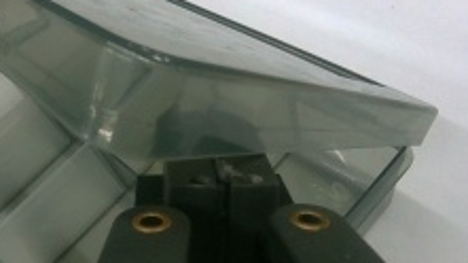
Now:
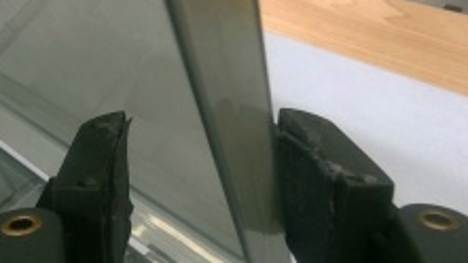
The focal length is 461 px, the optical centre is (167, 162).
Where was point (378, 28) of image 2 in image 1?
out of view
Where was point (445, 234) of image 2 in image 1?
on the gripper
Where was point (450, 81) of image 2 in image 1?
out of view
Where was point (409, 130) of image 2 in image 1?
out of view
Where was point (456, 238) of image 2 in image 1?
on the gripper
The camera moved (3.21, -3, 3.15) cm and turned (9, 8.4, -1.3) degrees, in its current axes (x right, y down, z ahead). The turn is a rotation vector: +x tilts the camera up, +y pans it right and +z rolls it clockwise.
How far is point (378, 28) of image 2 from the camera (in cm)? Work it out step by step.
In image 1: out of view, so can't triangulate
Estimated depth: about 30.2 cm
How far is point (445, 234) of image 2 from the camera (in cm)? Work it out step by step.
In image 1: it moves with the camera, so can't triangulate
Estimated depth: about 7.0 cm
